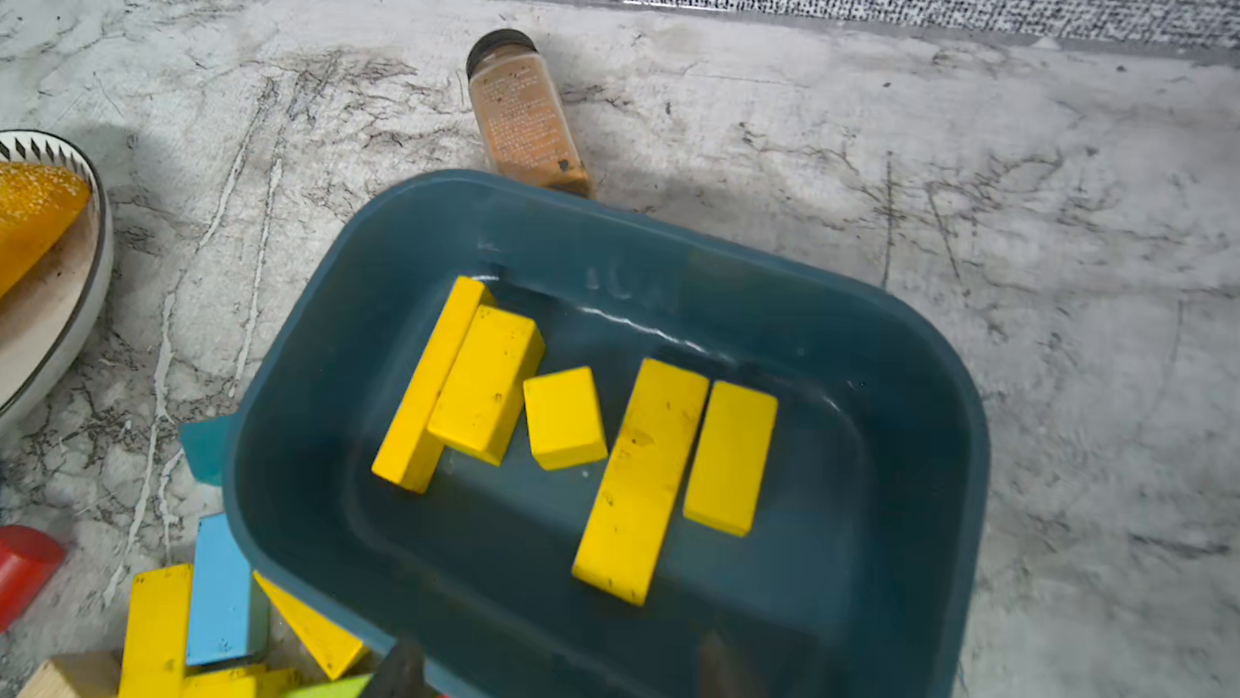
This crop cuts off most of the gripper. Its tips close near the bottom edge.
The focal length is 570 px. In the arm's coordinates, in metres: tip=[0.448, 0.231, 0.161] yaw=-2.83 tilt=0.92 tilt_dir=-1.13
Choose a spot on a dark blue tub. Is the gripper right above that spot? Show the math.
Dark blue tub: pixel (911, 477)
Where the gripper would land: (620, 658)
Offset right in the picture ≈ 0.107 m
Offset up in the picture ≈ 0.055 m
Picture right, in the arm's axes = (cos(yaw), sin(yaw)) = (cos(-2.83), sin(-2.83)) = (-0.952, -0.307)
Picture up, in the arm's axes = (-sin(yaw), cos(yaw)) = (0.307, -0.952)
Move = offset right × picture right + offset up × picture up = 0.107 × (-0.952, -0.307) + 0.055 × (0.307, -0.952) = (-0.085, -0.085) m
Goal = tip + move = (0.448, 0.231) + (-0.085, -0.085) = (0.363, 0.146) m
Length of the move = √((-0.085)² + (-0.085)²) = 0.120 m
Lined up (within 0.02 m)? 0.120 ≥ 0.02, so no
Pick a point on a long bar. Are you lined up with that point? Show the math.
Long bar: pixel (638, 477)
Where the gripper would land: (620, 658)
Offset right in the picture ≈ 0.012 m
Offset up in the picture ≈ 0.062 m
Picture right, in the arm's axes = (cos(yaw), sin(yaw)) = (cos(-2.83), sin(-2.83)) = (-0.952, -0.307)
Picture up, in the arm's axes = (-sin(yaw), cos(yaw)) = (0.307, -0.952)
Move = offset right × picture right + offset up × picture up = 0.012 × (-0.952, -0.307) + 0.062 × (0.307, -0.952) = (0.008, -0.063) m
Goal = tip + move = (0.448, 0.231) + (0.008, -0.063) = (0.456, 0.168) m
Length of the move = √(0.008² + (-0.063)²) = 0.064 m
Lined up (within 0.02 m)? 0.064 ≥ 0.02, so no
